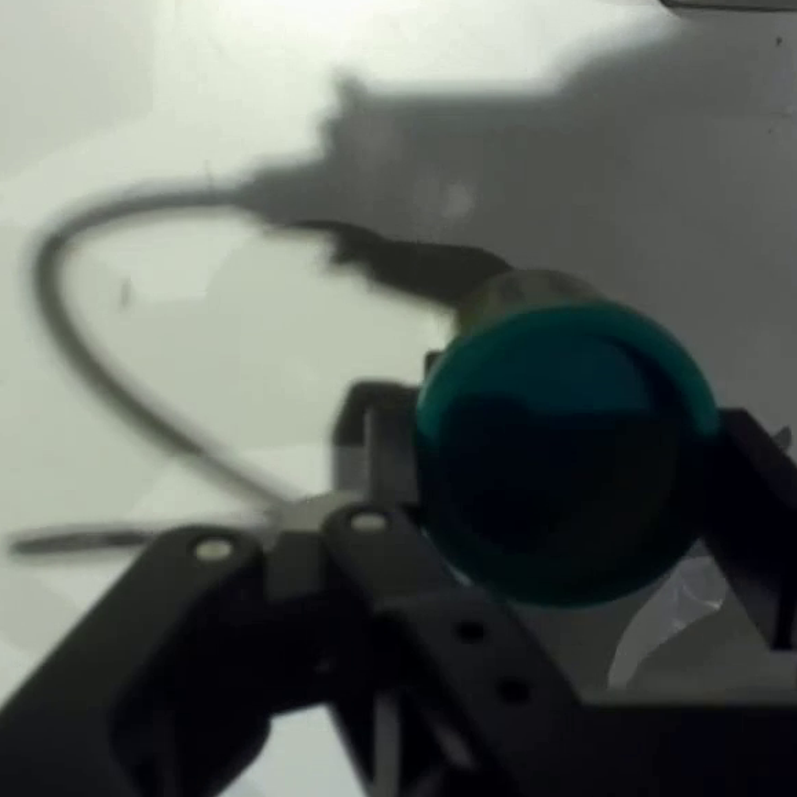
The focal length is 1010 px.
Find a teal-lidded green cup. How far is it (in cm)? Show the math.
Pixel: (566, 405)
Endpoints: (529, 602), (593, 289)
Span in pixels = √((593 - 529)² + (602 - 289)²) = 319 px
Real span ≈ 5.2 cm
Depth = focal length × real span / span in pixels = 1010 × 5.2 / 319 = 16.5 cm
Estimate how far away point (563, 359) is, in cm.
16.1
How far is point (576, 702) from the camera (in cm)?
8.7
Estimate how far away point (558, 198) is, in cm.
22.8
